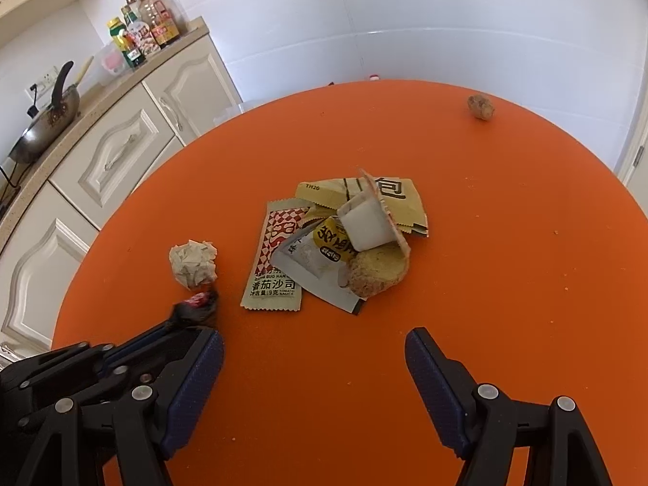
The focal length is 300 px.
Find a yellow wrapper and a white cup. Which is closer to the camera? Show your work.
Yellow wrapper: pixel (396, 199), depth ≈ 15.0 cm
White cup: pixel (367, 223), depth ≈ 12.9 cm
Compare the depths: 12.9 < 15.0
Closer: white cup
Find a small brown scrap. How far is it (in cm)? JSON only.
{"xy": [480, 106], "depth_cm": 18.4}
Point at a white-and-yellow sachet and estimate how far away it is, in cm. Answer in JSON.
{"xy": [319, 258], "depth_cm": 15.2}
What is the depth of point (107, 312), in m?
0.197
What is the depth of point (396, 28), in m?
0.664
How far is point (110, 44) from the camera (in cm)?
68.3
